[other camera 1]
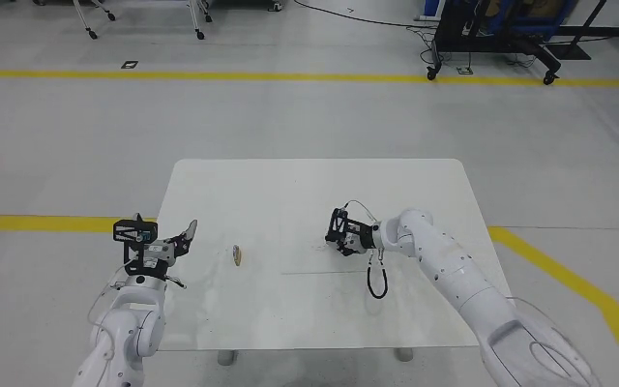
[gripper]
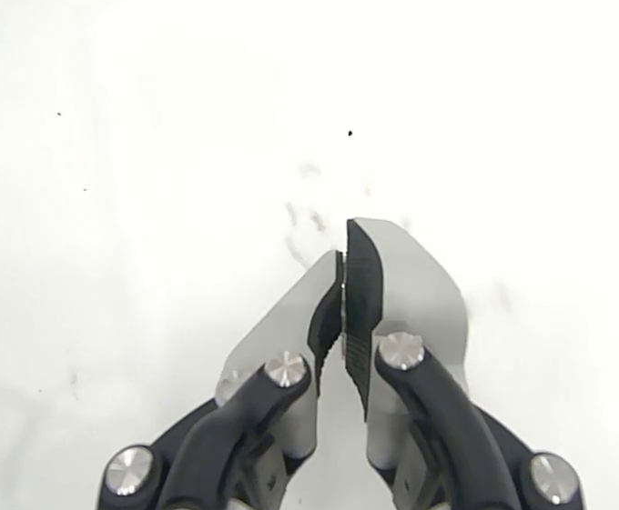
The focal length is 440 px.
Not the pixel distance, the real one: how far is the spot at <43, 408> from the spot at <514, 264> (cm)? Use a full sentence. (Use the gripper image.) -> A string stretched from the spot at <43, 408> to the spot at <514, 264> would measure 16.6 cm.
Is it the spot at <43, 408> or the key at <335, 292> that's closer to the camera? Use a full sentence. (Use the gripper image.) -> Of the spot at <43, 408> and the key at <335, 292>, the one in front from the camera's view is the key at <335, 292>.
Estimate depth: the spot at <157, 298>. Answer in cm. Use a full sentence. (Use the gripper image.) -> The spot at <157, 298> lies at roughly 15.1 cm from the camera.
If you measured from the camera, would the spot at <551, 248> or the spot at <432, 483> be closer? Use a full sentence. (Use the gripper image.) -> In the comparison between the spot at <551, 248> and the spot at <432, 483>, the closer to the camera is the spot at <432, 483>.
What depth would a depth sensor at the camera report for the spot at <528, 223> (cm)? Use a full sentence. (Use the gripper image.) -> The image puts the spot at <528, 223> at a depth of 14.3 cm.
